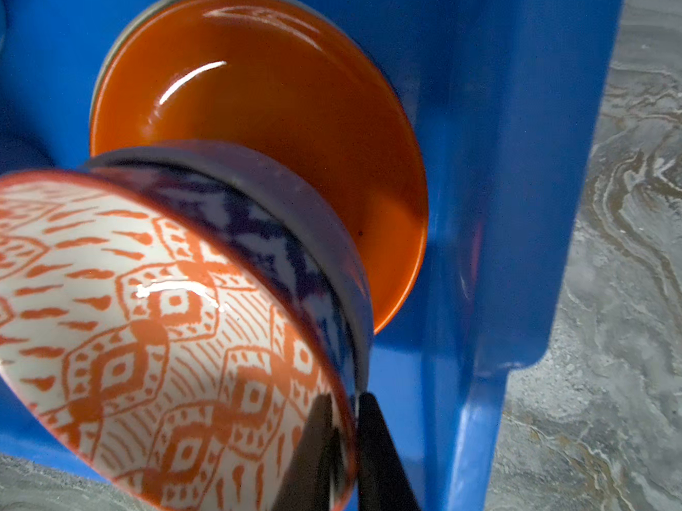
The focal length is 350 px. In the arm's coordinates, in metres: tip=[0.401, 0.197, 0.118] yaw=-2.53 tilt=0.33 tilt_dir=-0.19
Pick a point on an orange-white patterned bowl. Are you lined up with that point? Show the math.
Orange-white patterned bowl: at (163, 351)
Spot straight below the gripper: (375, 302)
Offset right in the picture ≈ -0.076 m
Offset up in the picture ≈ -0.007 m
Picture right, in the arm's axes = (cos(yaw), sin(yaw)) = (cos(-2.53), sin(-2.53)) = (-0.819, -0.574)
Picture up, in the arm's axes = (-sin(yaw), cos(yaw)) = (0.574, -0.819)
Move = offset right × picture right + offset up × picture up = -0.076 × (-0.819, -0.574) + (-0.007) × (0.574, -0.819) = (0.058, 0.049) m
Goal = tip + move = (0.401, 0.197) + (0.058, 0.049) = (0.459, 0.246) m
Distance to move = √(0.058² + 0.049²) = 0.076 m
Lined up (within 0.02 m)? 0.076 ≥ 0.02, so no
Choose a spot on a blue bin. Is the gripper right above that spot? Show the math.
Blue bin: at (529, 30)
Spot straight below the gripper: (375, 302)
Offset right in the picture ≈ 0.038 m
Offset up in the picture ≈ 0.089 m
Picture right, in the arm's axes = (cos(yaw), sin(yaw)) = (cos(-2.53), sin(-2.53)) = (-0.819, -0.574)
Picture up, in the arm's axes = (-sin(yaw), cos(yaw)) = (0.574, -0.819)
Move = offset right × picture right + offset up × picture up = 0.038 × (-0.819, -0.574) + 0.089 × (0.574, -0.819) = (0.020, -0.095) m
Goal = tip + move = (0.401, 0.197) + (0.020, -0.095) = (0.421, 0.102) m
Distance to move = √(0.020² + (-0.095)²) = 0.097 m
Lined up (within 0.02 m)? 0.097 ≥ 0.02, so no
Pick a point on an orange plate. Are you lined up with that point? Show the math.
Orange plate: at (228, 64)
Spot straight below the gripper: (375, 302)
Offset right in the picture ≈ -0.057 m
Offset up in the picture ≈ 0.093 m
Picture right, in the arm's axes = (cos(yaw), sin(yaw)) = (cos(-2.53), sin(-2.53)) = (-0.819, -0.574)
Picture up, in the arm's axes = (-sin(yaw), cos(yaw)) = (0.574, -0.819)
Move = offset right × picture right + offset up × picture up = -0.057 × (-0.819, -0.574) + 0.093 × (0.574, -0.819) = (0.100, -0.043) m
Goal = tip + move = (0.401, 0.197) + (0.100, -0.043) = (0.501, 0.154) m
Distance to move = √(0.100² + (-0.043)²) = 0.109 m
Lined up (within 0.02 m)? 0.109 ≥ 0.02, so no
